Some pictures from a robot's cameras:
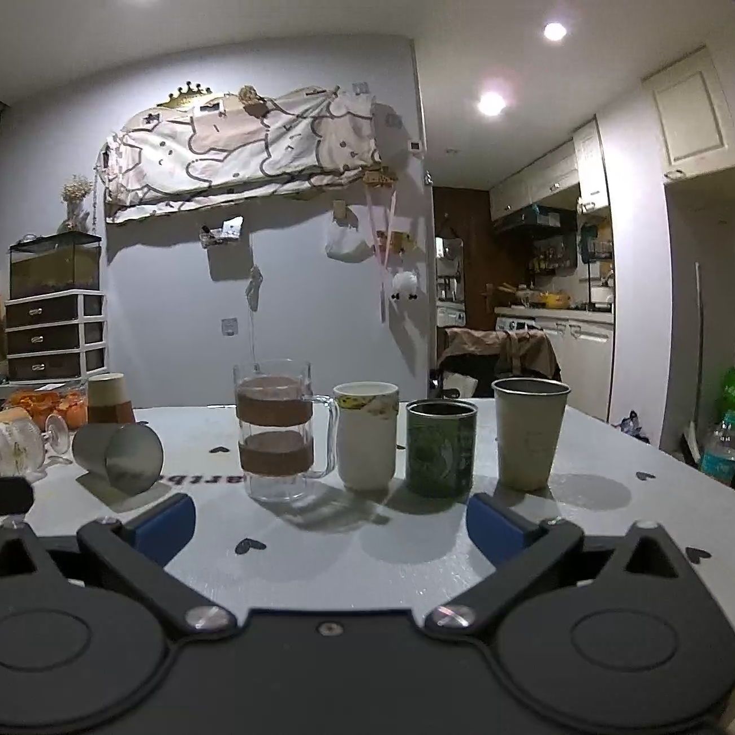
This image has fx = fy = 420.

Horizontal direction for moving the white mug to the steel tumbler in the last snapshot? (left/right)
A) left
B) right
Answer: B) right
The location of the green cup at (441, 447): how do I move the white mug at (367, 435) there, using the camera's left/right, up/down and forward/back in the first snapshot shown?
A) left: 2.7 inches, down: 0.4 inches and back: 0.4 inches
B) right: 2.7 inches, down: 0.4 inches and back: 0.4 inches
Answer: B) right: 2.7 inches, down: 0.4 inches and back: 0.4 inches
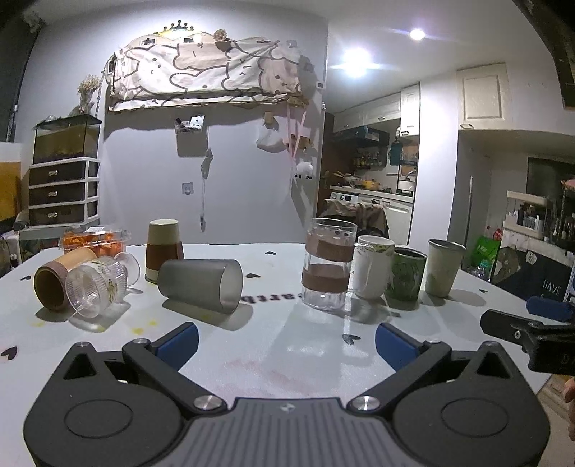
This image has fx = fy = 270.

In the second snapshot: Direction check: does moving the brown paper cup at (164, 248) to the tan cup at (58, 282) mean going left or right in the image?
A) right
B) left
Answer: B) left
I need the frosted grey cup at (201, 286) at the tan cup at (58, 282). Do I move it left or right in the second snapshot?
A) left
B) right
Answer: A) left
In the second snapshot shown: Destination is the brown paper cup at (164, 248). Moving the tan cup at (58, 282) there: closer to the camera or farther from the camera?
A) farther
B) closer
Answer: A) farther
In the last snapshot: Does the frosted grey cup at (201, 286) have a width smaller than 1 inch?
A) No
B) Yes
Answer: A) No
